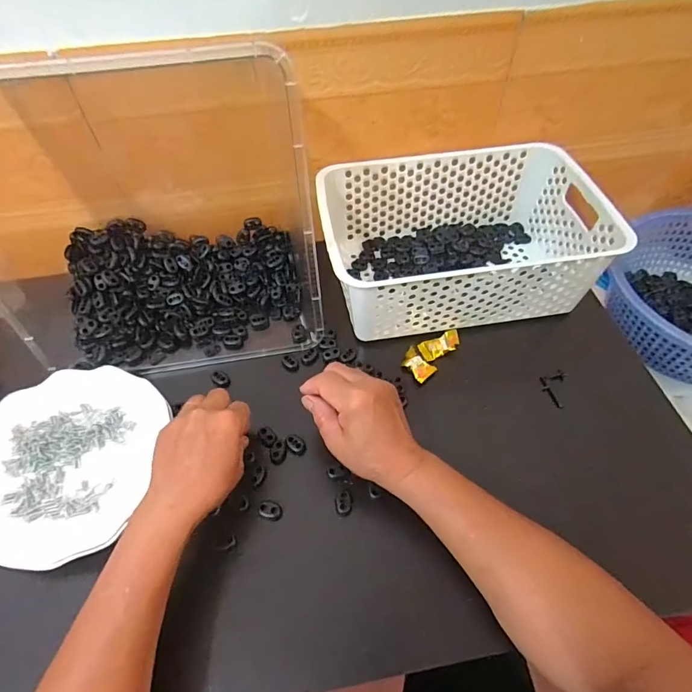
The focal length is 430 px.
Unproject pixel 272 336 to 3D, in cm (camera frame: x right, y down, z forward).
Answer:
(-8.7, -1.1, 51.3)

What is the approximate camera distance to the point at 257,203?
1.830ft

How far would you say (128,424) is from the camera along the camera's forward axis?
442mm

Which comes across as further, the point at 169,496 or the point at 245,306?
the point at 245,306

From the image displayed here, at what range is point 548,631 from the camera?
0.294m

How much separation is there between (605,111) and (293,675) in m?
1.090

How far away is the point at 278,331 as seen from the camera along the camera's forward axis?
0.516 metres

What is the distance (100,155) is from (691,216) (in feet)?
2.708

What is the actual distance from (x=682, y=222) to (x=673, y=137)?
21.4 centimetres

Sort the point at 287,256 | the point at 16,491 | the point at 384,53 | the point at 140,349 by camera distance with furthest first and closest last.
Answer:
1. the point at 287,256
2. the point at 140,349
3. the point at 384,53
4. the point at 16,491

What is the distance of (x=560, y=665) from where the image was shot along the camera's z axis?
11.30 inches

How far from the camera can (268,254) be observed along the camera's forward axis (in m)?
0.543

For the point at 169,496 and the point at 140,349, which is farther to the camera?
the point at 140,349

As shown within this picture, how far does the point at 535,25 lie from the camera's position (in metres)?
0.448

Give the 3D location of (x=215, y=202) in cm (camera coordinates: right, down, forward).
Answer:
(-16.5, -18.1, 55.0)

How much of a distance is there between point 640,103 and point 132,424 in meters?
1.009

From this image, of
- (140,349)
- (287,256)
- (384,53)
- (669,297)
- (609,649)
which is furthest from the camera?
(669,297)

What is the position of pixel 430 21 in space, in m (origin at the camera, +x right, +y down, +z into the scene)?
(0.084, -0.321, 0.429)

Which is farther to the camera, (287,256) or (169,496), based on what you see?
(287,256)

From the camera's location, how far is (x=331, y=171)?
52.4 centimetres

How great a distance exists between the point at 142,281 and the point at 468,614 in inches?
18.83

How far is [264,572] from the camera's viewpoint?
377 millimetres

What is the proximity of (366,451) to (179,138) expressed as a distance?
408 mm
